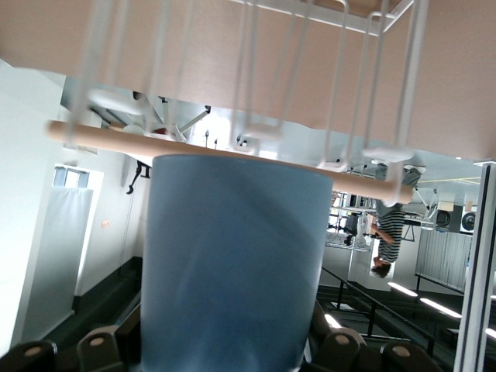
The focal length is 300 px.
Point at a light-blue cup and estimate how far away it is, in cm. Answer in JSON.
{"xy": [233, 255], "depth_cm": 9.2}
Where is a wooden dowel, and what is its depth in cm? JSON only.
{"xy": [87, 136], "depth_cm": 19.3}
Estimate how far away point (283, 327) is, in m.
0.10
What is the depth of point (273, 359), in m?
0.10
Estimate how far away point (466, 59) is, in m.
0.33
